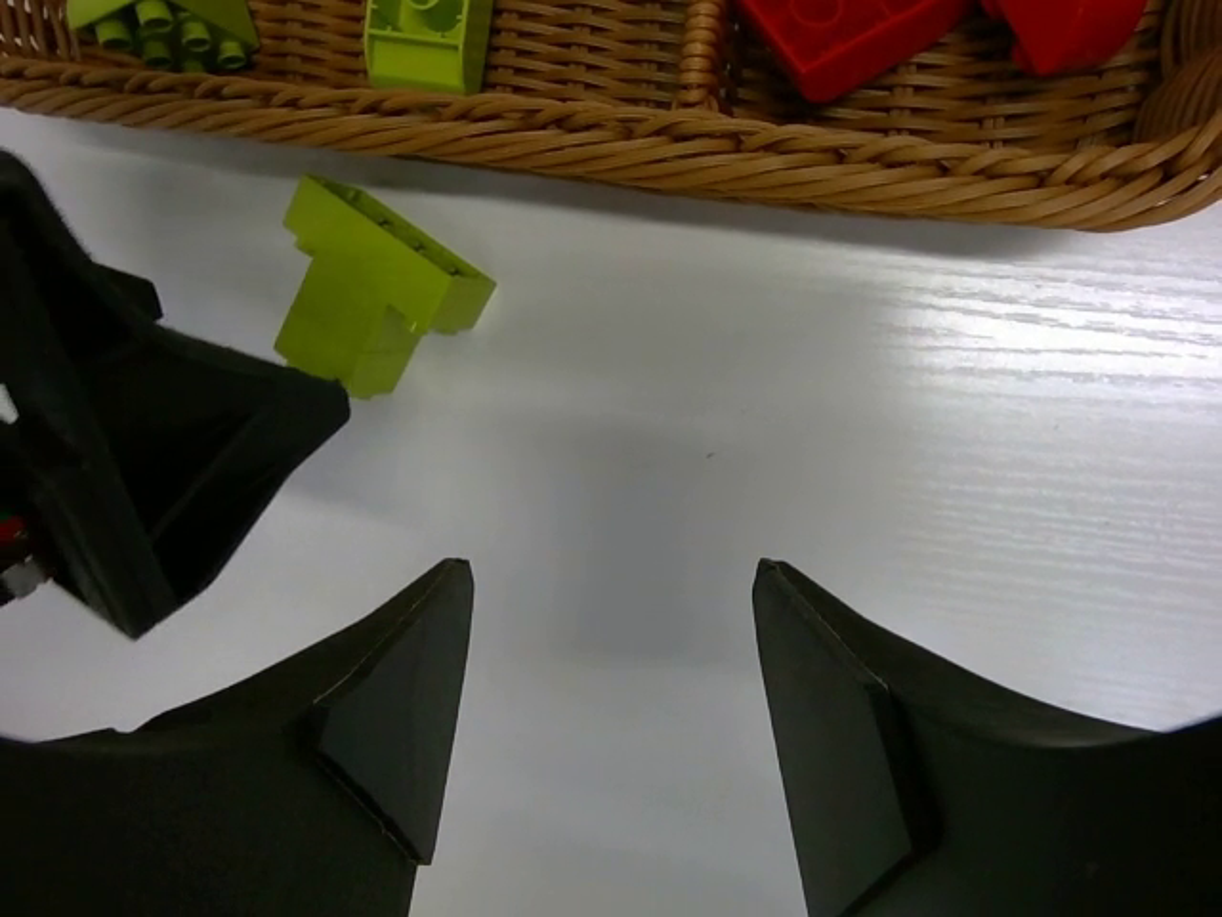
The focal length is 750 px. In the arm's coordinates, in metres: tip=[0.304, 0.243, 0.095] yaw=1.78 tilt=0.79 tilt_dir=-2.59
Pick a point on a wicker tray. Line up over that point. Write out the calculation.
Wicker tray: at (646, 65)
Where the gripper would land: (717, 496)
Error right in the picture ≈ -0.022 m
Error up in the picture ≈ 0.134 m
Picture right, in the arm's axes = (cos(yaw), sin(yaw)) = (cos(1.78), sin(1.78)) = (-0.208, 0.978)
Picture up, in the arm's axes = (-sin(yaw), cos(yaw)) = (-0.978, -0.208)
Move = error right × picture right + error up × picture up = -0.022 × (-0.208, 0.978) + 0.134 × (-0.978, -0.208) = (-0.126, -0.049) m
Goal = tip + move = (0.304, 0.243) + (-0.126, -0.049) = (0.178, 0.194) m
Length of the move = √((-0.126)² + (-0.049)²) = 0.135 m
Lined up before moving (within 0.02 m)? 0.135 ≥ 0.02, so no
